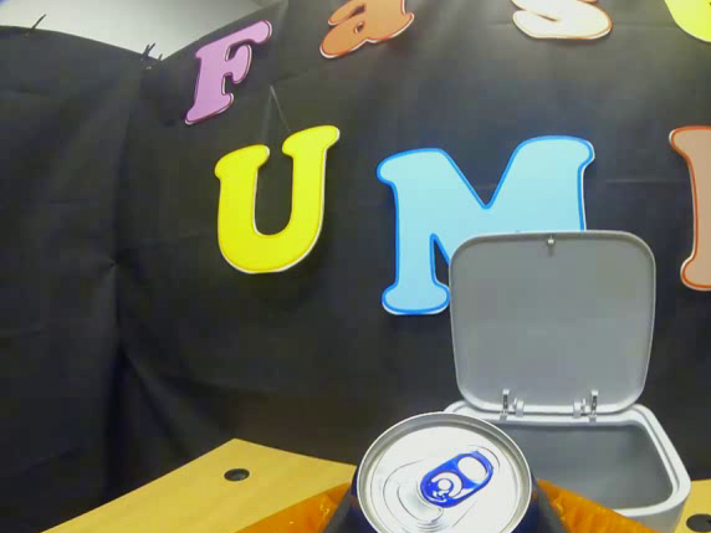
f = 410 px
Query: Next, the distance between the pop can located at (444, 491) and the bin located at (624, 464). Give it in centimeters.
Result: I'd say 32.2 centimeters.
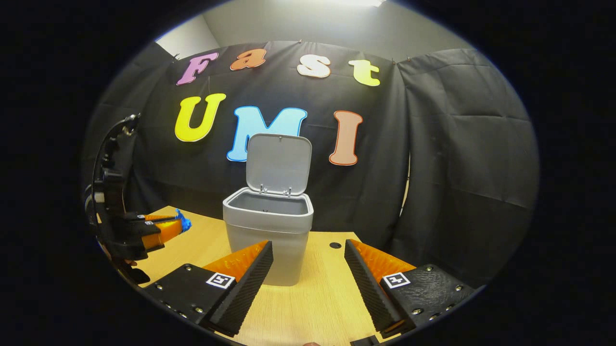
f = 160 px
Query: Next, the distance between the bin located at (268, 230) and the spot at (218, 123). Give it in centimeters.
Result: I'd say 62.4 centimeters.
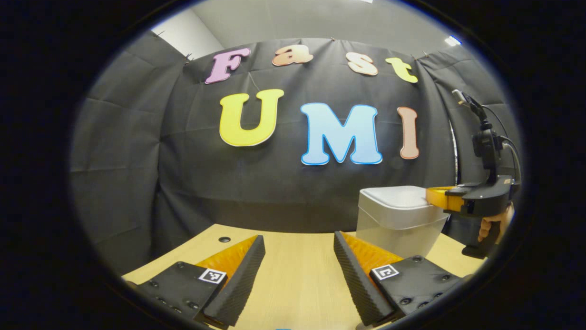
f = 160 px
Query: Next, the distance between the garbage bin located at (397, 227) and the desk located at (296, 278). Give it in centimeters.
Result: I'd say 35.3 centimeters.
